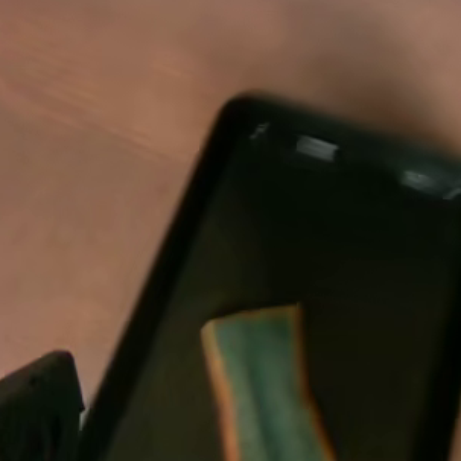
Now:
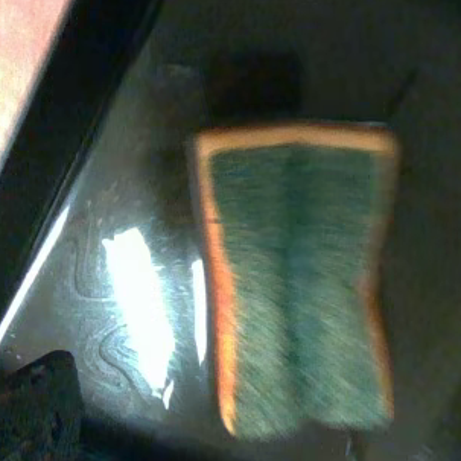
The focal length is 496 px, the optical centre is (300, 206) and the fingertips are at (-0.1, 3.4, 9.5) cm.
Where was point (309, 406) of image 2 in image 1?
out of view
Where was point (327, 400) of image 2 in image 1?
[291, 455]
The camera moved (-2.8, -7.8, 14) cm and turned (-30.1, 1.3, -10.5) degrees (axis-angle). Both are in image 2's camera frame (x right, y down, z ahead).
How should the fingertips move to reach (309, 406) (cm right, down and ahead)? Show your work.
In image 1: out of view, so can't triangulate
Estimated depth ~ 14.8 cm
Right of the camera = (x - centre x) * depth / focal length = (309 - 300) * 14.8 / 496 = 0.3 cm
Down from the camera = (y - centre y) * depth / focal length = (406 - 206) * 14.8 / 496 = 6.0 cm
From the fingertips = (right, down, depth) - fingertips = (0.3, 6.0, 14.8) - (-0.1, 3.4, 9.5) = (0.4, 2.6, 5.3) cm
Between the fingers? no
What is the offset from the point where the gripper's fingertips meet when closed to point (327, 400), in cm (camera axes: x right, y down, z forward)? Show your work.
In image 1: (291, 455)
Lens distortion: small
Without the rotation = (291, 455) rotated by (30.1, -1.3, 10.5) degrees = (263, 172)
Shift in y = 172 - 400 = -228 px
Pixels from centre = 172 - 206 = -34 px
Depth = (focal length * move down - pixels from centre * move ahead) / shift = (496 * (-7.8) - (-34) * 14) / (-228) = (-3868.8 - (-476)) / (-228) = -3392.8 / (-228) = 14.9 cm
Right of the camera = (x - centre x) * depth / focal length = (327 - 300) * 14.9 / 496 = 0.8 cm
Down from the camera = (y - centre y) * depth / focal length = (400 - 206) * 14.9 / 496 = 5.8 cm
From the fingertips = (right, down, depth) - fingertips = (0.8, 5.8, 14.9) - (-0.1, 3.4, 9.5) = (0.9, 2.4, 5.4) cm
Between the fingers? no
